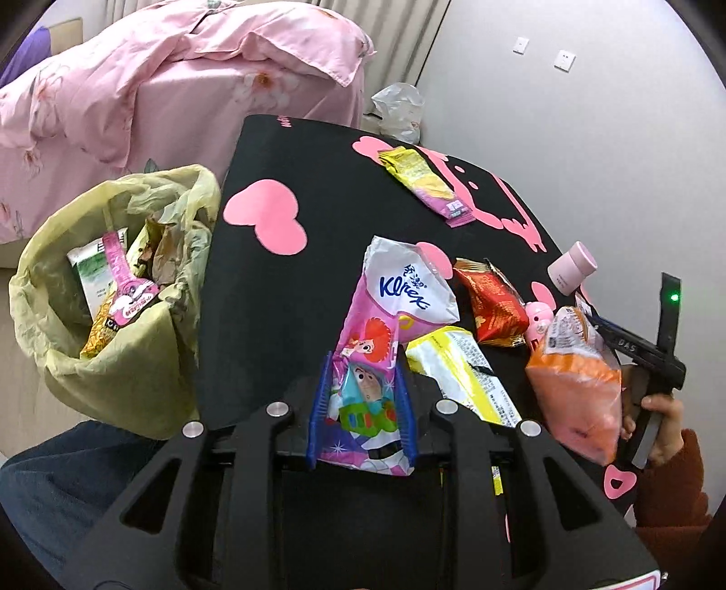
Could you estimate how far the spot at pixel 338,283 is from the camera? No need to be exact. Don't use digits. -> Nineteen centimetres.
Figure out whether the spot at pixel 365,344 or the spot at pixel 172,484 is nearer the camera. -> The spot at pixel 172,484.
Can you see whether the spot at pixel 148,425 or the spot at pixel 389,132 is farther from the camera? -> The spot at pixel 389,132.
I'm checking: the spot at pixel 556,367 further than 10 centimetres from the camera? -> Yes.
Distance of the spot at pixel 169,136 from the lens? No need to be exact. Don't use digits. -> Thirty-four centimetres.
